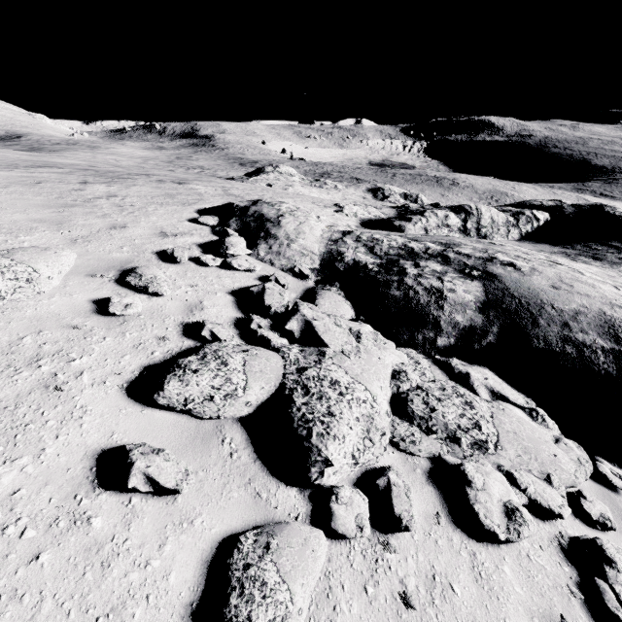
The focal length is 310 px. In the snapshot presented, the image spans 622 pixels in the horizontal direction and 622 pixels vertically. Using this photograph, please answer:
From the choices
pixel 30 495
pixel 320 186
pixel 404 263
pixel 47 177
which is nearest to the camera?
pixel 30 495

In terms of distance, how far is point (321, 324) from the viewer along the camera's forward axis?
18.4 feet

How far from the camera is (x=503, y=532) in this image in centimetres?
355

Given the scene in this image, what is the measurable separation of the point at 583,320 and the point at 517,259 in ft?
11.0

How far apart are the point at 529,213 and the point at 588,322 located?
17.3 meters

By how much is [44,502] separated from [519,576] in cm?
469

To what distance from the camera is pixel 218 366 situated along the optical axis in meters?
4.17

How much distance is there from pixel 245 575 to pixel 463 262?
8.60 m

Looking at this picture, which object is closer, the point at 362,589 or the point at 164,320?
the point at 362,589

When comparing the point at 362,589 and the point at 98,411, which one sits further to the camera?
the point at 98,411

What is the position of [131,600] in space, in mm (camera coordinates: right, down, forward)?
(-1313, 2117, 2277)

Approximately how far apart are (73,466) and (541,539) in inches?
210

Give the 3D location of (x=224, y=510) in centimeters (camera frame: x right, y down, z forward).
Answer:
(-83, 191, 297)

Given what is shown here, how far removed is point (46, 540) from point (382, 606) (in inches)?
111

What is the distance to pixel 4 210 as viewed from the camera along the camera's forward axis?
7.24m

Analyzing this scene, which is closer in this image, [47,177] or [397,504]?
[397,504]

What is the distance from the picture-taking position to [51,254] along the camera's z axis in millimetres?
5402

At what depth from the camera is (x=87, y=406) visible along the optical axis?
3469 millimetres

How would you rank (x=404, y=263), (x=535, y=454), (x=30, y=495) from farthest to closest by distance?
1. (x=404, y=263)
2. (x=535, y=454)
3. (x=30, y=495)

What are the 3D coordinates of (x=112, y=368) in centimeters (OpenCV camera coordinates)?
(-256, 75, 401)

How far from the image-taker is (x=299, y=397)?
404cm

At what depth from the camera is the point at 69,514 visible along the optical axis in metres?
2.60

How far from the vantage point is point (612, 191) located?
79875 millimetres
